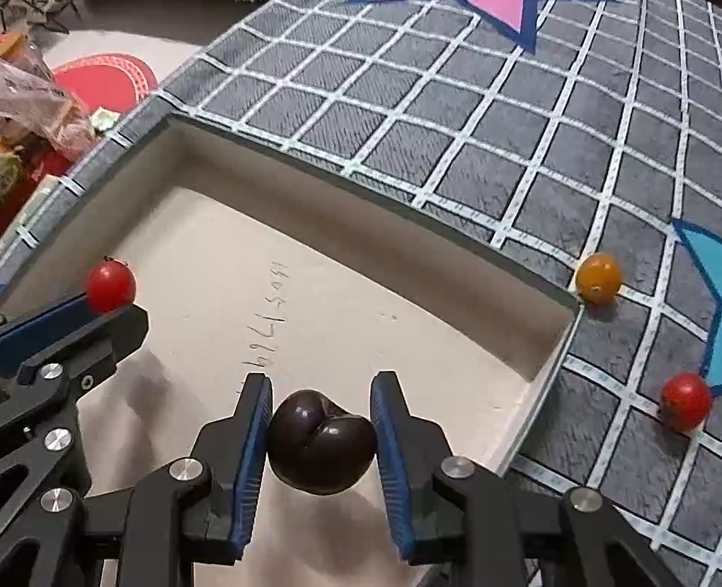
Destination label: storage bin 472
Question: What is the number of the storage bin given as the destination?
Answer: Bin 472

Question: The white tray located at (534, 361): less than 6cm from camera? Answer yes or no.
Answer: no

Question: Measure the straight-line distance from the dark plum located at (321, 442) to the surface at (633, 318). I need it in cm. Number only.
Answer: 13.5

Question: So how far away from us is the dark plum located at (321, 442) in this picture in cm? Number only.
Answer: 10.0

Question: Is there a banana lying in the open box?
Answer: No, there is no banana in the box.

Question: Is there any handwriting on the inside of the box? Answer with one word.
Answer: Yes

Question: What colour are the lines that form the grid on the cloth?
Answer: The grid lines on the cloth are white.

Question: The surface at (385, 134) is how far from the camera in cm? Number only.
Answer: 21.2

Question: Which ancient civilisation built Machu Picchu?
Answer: The Inca

